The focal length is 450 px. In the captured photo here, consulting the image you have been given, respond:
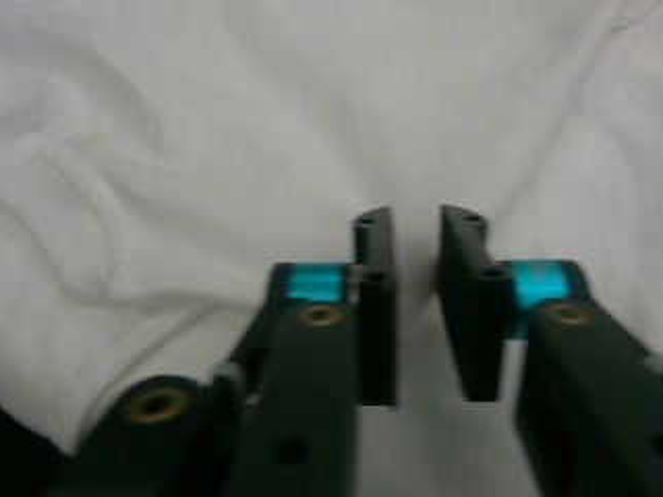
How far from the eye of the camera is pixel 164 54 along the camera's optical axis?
0.624 feet

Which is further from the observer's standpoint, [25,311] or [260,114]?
[260,114]

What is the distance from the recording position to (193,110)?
0.568ft

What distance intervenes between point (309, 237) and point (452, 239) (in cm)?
4.8

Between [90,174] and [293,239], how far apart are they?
0.274ft

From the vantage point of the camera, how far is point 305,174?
146 mm

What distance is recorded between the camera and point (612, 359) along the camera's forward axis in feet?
0.193

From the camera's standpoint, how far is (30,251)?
0.492 ft

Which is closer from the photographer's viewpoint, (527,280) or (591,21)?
(527,280)

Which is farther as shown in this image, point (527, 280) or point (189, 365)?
point (189, 365)

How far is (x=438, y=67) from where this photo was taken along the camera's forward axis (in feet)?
0.516

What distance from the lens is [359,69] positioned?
0.164 m

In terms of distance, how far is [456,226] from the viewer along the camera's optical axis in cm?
9.6

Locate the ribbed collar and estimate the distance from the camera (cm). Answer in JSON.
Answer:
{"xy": [56, 164], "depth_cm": 17.3}

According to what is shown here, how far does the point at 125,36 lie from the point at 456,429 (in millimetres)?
203

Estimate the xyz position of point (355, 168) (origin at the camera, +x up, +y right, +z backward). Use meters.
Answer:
(0.025, 0.008, -0.142)

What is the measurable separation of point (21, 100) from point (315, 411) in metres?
0.207

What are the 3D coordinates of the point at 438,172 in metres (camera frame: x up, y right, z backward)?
(0.022, 0.031, -0.130)
